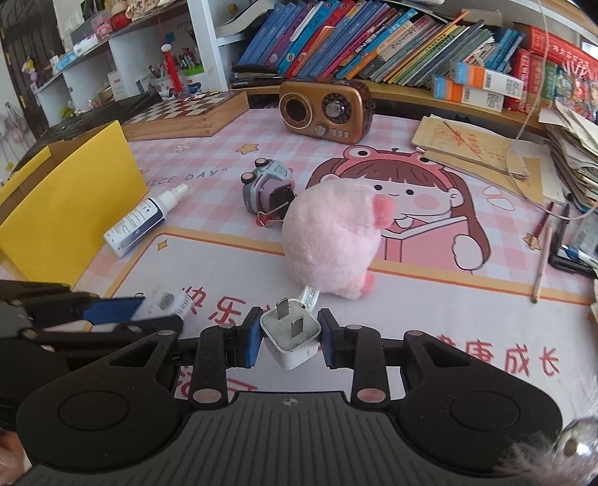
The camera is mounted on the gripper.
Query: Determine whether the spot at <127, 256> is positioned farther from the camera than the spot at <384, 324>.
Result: yep
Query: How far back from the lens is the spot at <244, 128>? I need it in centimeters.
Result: approx. 46.1 cm
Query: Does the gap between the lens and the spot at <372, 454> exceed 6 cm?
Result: nope
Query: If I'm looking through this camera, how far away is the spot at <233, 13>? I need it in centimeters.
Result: approx. 51.3 cm
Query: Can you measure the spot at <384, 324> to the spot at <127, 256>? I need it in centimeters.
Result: approx. 26.6 cm
